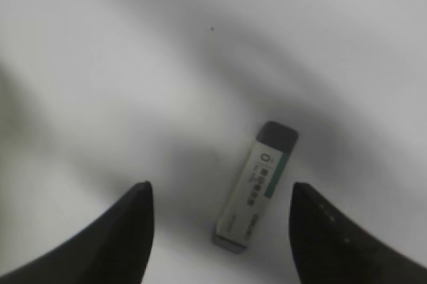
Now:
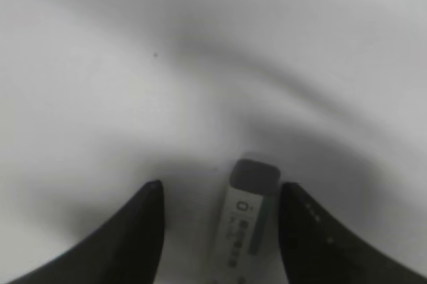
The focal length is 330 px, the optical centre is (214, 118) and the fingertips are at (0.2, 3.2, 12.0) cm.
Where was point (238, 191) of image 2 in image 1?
[263, 146]
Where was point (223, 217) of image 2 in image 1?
[248, 165]
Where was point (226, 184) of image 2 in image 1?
[252, 141]
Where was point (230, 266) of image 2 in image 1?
[249, 204]
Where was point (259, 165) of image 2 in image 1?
[283, 128]
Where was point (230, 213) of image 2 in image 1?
[255, 162]
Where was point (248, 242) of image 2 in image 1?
[266, 186]
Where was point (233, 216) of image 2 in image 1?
[257, 165]
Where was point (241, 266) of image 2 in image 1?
[257, 205]
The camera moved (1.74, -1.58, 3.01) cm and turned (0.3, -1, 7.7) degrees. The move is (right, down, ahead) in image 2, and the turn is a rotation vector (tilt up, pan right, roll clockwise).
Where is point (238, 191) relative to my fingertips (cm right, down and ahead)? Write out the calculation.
Same point in image 1: (263, 146)
Lens distortion: small
With the camera's turn undone = (263, 146) rotated by (-0.3, 1, -7.7) degrees = (272, 141)
Parallax in y = 141 − 191 = -50 px
Pixels from centre = 141 − 118 = 23 px
Depth = (focal length × move down − pixels from centre × move ahead) ÷ parallax = (330 × (-1.58) − 23 × 3.01) ÷ (-50) = (-521.4 − 69.23) ÷ (-50) = -590.63 ÷ (-50) = 11.8 cm
Right of the camera = (x − centre x) × depth ÷ focal length = (238 − 214) × 11.8 ÷ 330 = 0.9 cm
Down from the camera = (y − centre y) × depth ÷ focal length = (191 − 118) × 11.8 ÷ 330 = 2.6 cm
From the fingertips = (right, down, depth) − fingertips = (0.9, 2.6, 11.8) − (0.2, 3.2, 12.0) = (0.7, -0.6, -0.2) cm
Would the fingertips close on that exact spot? yes
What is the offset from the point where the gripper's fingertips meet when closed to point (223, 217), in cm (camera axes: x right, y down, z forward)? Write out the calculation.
Same point in image 1: (248, 165)
Lens distortion: small
With the camera's turn undone = (248, 165) rotated by (-0.3, 1, -7.7) degrees = (260, 161)
Parallax in y = 161 − 217 = -56 px
Pixels from centre = 161 − 118 = 43 px
Depth = (focal length × move down − pixels from centre × move ahead) ÷ parallax = (330 × (-1.58) − 43 × 3.01) ÷ (-56) = (-521.4 − 129.43) ÷ (-56) = -650.83 ÷ (-56) = 11.6 cm
Right of the camera = (x − centre x) × depth ÷ focal length = (223 − 214) × 11.6 ÷ 330 = 0.3 cm
Down from the camera = (y − centre y) × depth ÷ focal length = (217 − 118) × 11.6 ÷ 330 = 3.5 cm
From the fingertips = (right, down, depth) − fingertips = (0.3, 3.5, 11.6) − (0.2, 3.2, 12.0) = (0.1, 0.3, -0.4) cm
Would the fingertips close on that exact spot? yes
